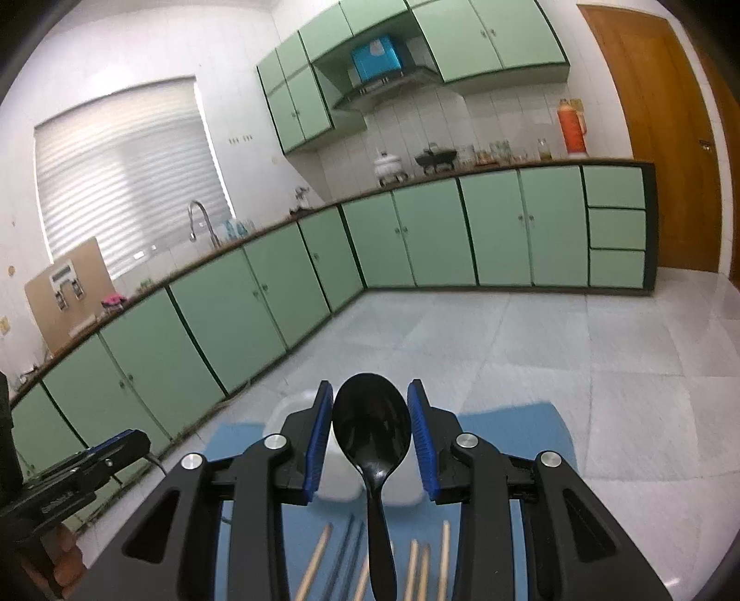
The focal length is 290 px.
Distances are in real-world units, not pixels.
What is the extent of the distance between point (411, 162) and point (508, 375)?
1.835m

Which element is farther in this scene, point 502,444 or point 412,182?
point 412,182

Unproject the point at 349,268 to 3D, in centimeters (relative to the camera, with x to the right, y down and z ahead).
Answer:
(-15.6, -36.4, 218.8)

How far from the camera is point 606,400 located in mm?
732

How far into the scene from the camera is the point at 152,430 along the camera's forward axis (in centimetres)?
105.3

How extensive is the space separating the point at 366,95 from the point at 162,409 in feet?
7.548

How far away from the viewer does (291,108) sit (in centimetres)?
187.5

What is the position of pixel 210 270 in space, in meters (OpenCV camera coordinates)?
(-0.837, -0.234, 1.311)

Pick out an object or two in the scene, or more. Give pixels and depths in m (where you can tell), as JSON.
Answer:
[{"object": "holder", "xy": [296, 405]}, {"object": "black plastic spoon", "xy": [372, 427], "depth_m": 0.107}]

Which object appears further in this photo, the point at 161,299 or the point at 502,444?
the point at 161,299

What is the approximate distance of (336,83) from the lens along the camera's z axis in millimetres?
1770

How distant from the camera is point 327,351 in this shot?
1687mm

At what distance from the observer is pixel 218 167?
5.760 ft

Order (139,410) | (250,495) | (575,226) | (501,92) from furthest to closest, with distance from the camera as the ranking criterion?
(501,92)
(575,226)
(139,410)
(250,495)

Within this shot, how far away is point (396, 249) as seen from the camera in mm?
1979

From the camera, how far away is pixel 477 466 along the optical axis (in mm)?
68

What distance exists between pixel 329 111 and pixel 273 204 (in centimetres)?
91.0

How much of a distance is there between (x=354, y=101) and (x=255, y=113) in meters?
0.990
